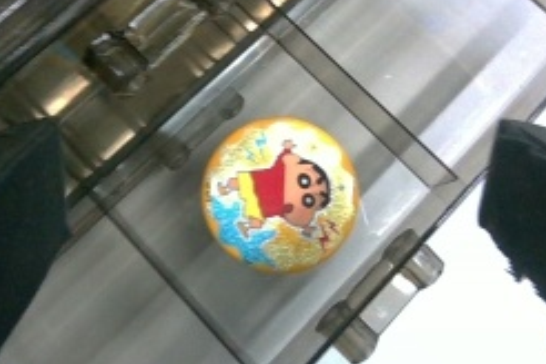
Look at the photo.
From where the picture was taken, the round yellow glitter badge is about 13.6 centimetres away.
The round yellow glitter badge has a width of 4.4 centimetres.
